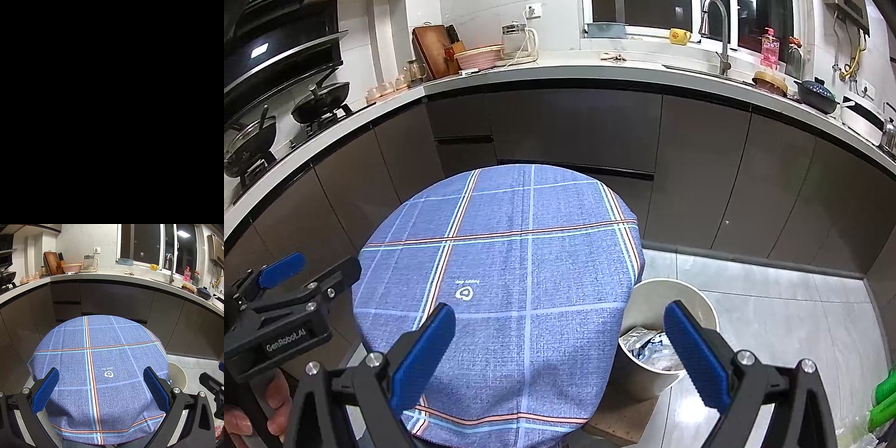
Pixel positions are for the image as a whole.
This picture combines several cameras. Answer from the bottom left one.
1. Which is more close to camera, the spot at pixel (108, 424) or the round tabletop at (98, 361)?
Looks like the spot at pixel (108, 424).
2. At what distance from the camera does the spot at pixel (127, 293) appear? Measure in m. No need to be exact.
The spot at pixel (127, 293) sits about 0.89 m away.
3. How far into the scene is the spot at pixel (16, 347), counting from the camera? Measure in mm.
About 590 mm.
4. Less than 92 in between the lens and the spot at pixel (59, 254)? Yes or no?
yes
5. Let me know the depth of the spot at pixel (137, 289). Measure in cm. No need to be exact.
Around 85 cm.
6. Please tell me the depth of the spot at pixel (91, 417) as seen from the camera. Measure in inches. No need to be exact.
8 in or so.
